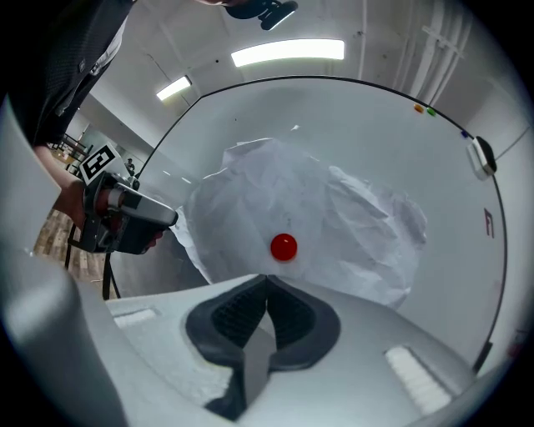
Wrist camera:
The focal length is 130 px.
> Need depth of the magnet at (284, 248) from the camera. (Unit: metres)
0.138 metres
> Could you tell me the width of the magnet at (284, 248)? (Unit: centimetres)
2.9 centimetres
